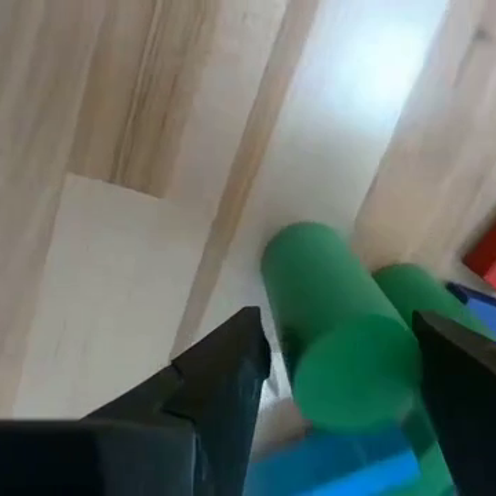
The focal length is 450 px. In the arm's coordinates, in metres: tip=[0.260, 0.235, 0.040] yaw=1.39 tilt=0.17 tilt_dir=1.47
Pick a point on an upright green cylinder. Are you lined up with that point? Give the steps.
Upright green cylinder: at (349, 361)
Going straight down, the gripper lands at: (342, 326)
Error right in the image ~ -0.003 m
Error up in the image ~ 0.002 m
Image right, in the arm's axes = (cos(yaw), sin(yaw)) = (cos(1.39), sin(1.39)) = (0.180, 0.984)
Image up, in the arm's axes = (-sin(yaw), cos(yaw)) = (-0.984, 0.180)
Move = error right * image right + error up * image up = -0.003 * (0.180, 0.984) + 0.002 * (-0.984, 0.180) = (-0.003, -0.003) m
Target = tip + move = (0.260, 0.235) + (-0.003, -0.003) = (0.257, 0.232) m
Distance to move = sqrt((-0.003)**2 + (-0.003)**2) = 0.004 m
Lined up (within 0.02 m)? 0.004 < 0.02, so yes
